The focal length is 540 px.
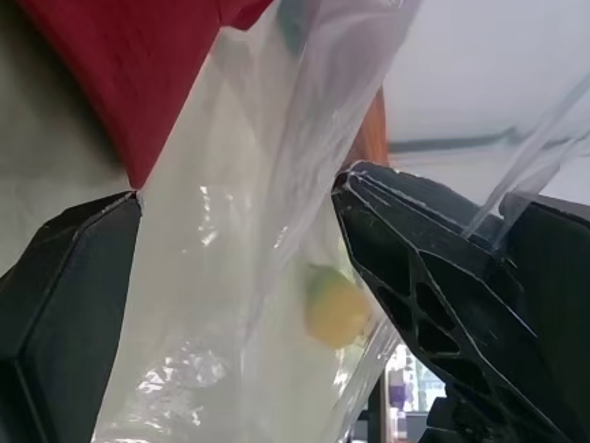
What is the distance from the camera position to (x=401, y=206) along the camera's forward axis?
0.102 m

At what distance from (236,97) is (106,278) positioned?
16.9 cm

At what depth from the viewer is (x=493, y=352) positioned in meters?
0.090

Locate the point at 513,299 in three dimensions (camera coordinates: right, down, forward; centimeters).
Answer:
(3.6, 1.3, 9.0)

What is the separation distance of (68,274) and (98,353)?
0.057 feet

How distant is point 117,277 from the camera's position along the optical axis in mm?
90

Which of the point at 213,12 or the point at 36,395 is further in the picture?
the point at 213,12

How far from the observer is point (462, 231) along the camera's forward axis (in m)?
0.096

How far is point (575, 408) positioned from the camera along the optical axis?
0.252 feet

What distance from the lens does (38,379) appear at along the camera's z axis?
6.2 cm

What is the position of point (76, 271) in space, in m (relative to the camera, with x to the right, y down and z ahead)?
(-0.029, 0.007, 0.072)

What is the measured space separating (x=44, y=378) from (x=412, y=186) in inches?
2.87

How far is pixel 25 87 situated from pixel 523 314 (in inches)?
3.85

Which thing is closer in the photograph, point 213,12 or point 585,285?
point 585,285

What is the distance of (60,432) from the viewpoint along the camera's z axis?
68mm

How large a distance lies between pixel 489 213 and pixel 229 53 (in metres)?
0.160

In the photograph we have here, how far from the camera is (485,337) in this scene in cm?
9.1

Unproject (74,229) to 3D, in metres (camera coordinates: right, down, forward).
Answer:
(-0.033, 0.001, 0.079)

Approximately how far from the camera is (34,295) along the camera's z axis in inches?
2.58
